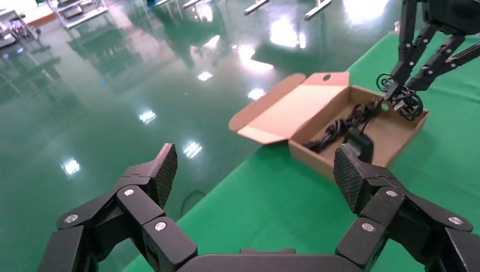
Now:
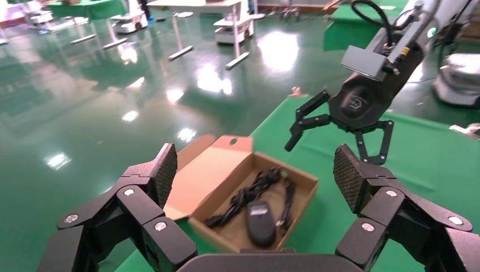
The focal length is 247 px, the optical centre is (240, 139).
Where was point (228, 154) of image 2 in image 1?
[322, 89]
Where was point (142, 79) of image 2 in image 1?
[218, 36]
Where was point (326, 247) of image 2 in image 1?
[436, 177]
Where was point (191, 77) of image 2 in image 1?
[267, 31]
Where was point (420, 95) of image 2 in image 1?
out of view
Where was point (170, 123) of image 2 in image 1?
[246, 78]
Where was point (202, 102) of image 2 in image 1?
[278, 56]
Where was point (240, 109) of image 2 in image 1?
[318, 62]
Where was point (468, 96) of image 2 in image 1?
out of view
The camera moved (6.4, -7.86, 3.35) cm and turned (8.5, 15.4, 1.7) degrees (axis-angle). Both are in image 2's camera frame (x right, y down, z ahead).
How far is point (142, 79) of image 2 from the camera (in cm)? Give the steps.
In image 1: (218, 36)
Lens distortion: small
With the camera's turn undone = (218, 36) rotated by (-8.5, -15.4, -1.7) degrees = (148, 74)
Shift in x = 148 − 142 = 6 px, too small to triangulate
Estimated depth ≈ 309.7 cm
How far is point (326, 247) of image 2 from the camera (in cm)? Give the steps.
In image 1: (436, 177)
Lens distortion: small
With the camera's turn undone = (436, 177) rotated by (-8.5, -15.4, -1.7) degrees = (350, 203)
Shift in y = 203 − 247 = -44 px
Pixels from centre = 203 − 139 = 64 px
Depth = (focal length × move down − pixels from centre × move ahead) ÷ shift = (247 × (-7.86) − 64 × 3.35) ÷ (-44) = (-1941.42 − 214.4) ÷ (-44) = -2155.82 ÷ (-44) = 49.0 cm
